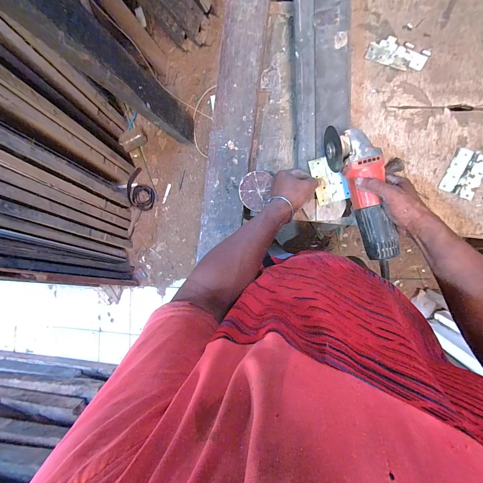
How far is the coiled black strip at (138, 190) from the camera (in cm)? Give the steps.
Opposite edges: (131, 174), (151, 209)
Real size ≈ 21.9 cm
Apparent size = sqrt((151 - 131)^2 + (209 - 174)^2) = 40 px
Focal length ≈ 240 px
Depth = focal length * real size / apparent size = 240 * 21.9 / 40 = 131.4 cm
